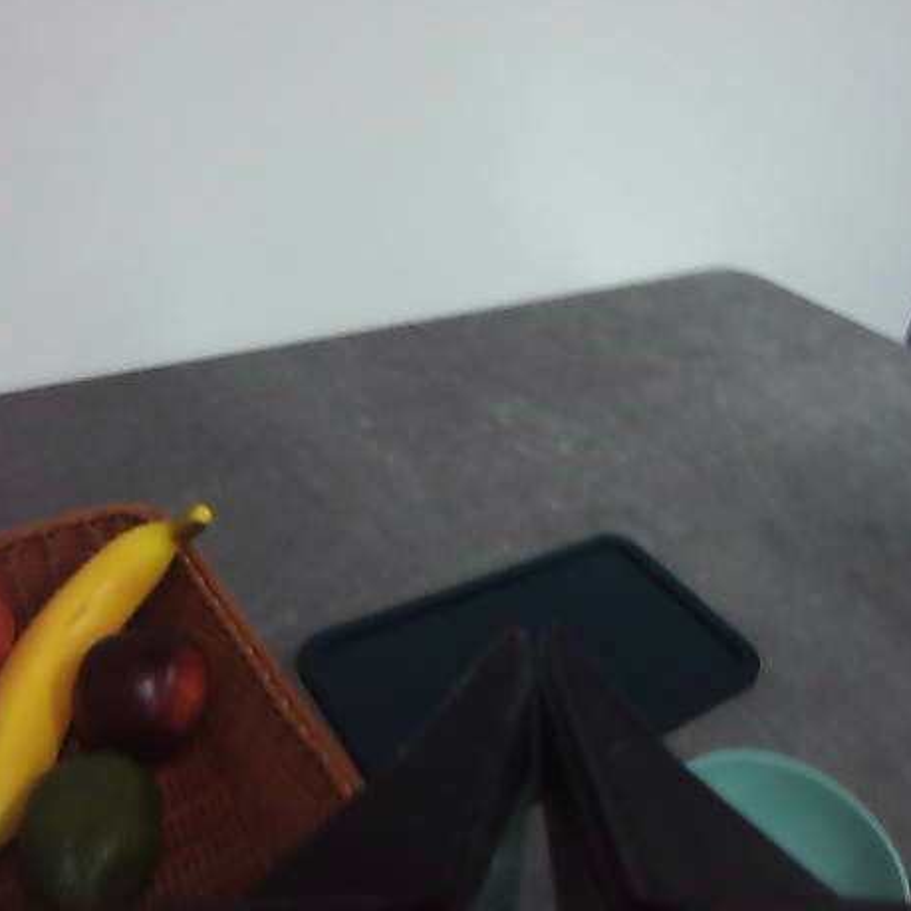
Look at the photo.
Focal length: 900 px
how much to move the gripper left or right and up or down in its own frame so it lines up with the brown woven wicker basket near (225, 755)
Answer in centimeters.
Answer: Move 15.9 centimeters to the left and 24.5 centimeters down.
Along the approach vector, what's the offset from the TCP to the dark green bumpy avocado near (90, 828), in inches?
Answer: Roughly 7.5 inches.
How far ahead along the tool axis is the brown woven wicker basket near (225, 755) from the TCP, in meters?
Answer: Estimated 0.271 meters.
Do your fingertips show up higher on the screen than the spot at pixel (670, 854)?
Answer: Yes.
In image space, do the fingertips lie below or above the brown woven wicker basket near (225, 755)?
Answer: In the picture, the fingertips are above the brown woven wicker basket near (225, 755).
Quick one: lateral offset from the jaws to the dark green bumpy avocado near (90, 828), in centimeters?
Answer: Probably 18.6 centimeters to the left.
